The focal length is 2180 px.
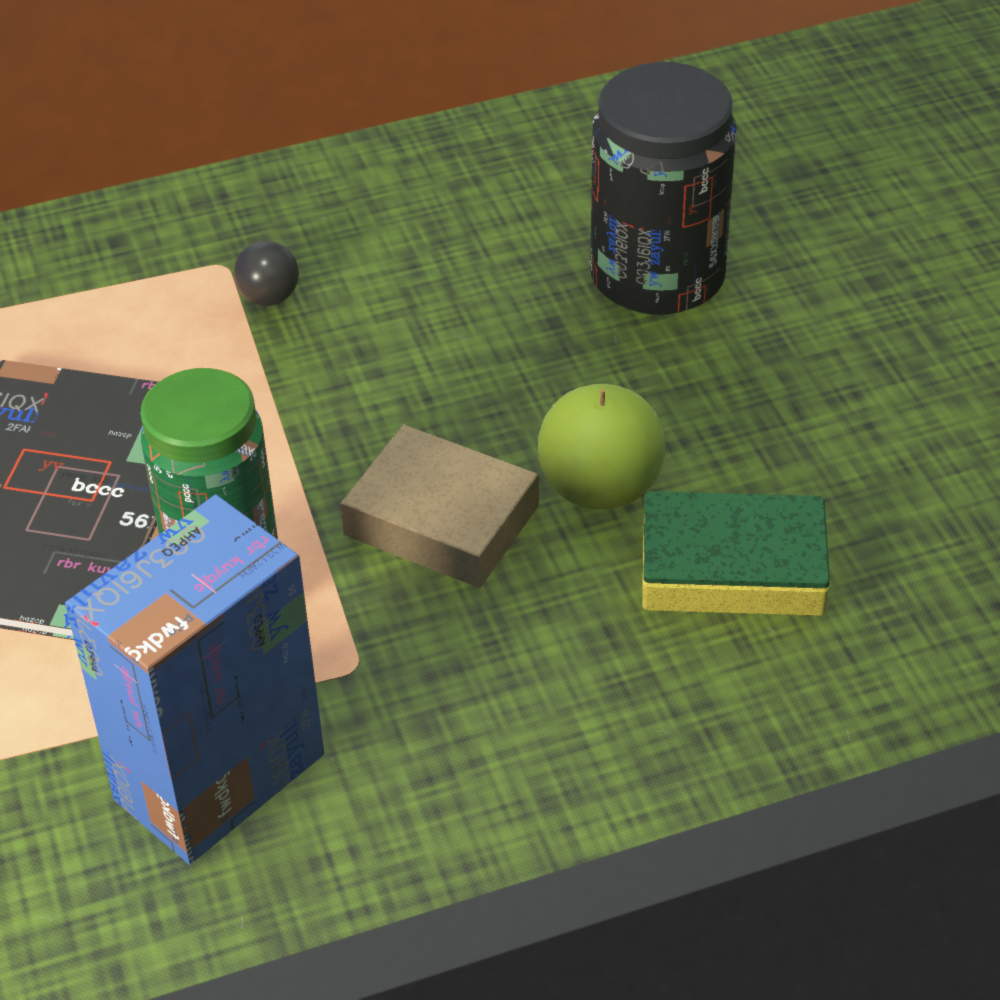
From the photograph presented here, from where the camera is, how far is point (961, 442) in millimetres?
1256

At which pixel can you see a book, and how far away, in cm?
[67,488], 122.9 cm

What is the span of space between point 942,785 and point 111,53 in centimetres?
242.3

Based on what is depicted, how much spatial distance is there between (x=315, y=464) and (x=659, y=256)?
0.24m

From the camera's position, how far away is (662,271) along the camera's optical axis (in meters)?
1.30

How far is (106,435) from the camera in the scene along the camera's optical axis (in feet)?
4.13

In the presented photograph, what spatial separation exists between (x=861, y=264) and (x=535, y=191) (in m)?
0.22

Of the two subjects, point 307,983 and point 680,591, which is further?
point 680,591

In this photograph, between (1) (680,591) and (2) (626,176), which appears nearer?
(1) (680,591)

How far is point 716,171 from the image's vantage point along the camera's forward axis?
1.26m

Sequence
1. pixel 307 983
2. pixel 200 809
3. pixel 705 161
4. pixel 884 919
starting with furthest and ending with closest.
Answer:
pixel 705 161 > pixel 200 809 > pixel 884 919 > pixel 307 983

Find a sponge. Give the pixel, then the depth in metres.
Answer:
[735,553], 1.161 metres

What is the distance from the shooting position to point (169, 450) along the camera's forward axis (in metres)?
1.06

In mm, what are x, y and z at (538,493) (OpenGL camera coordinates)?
(22, 4, -1219)

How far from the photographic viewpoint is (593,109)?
1.48 metres

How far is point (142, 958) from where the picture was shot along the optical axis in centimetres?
103.0

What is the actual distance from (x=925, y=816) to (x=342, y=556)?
1.998ft

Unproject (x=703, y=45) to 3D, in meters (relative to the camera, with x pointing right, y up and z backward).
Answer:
(0.268, 0.598, -2.869)

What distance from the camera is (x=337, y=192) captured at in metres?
1.42
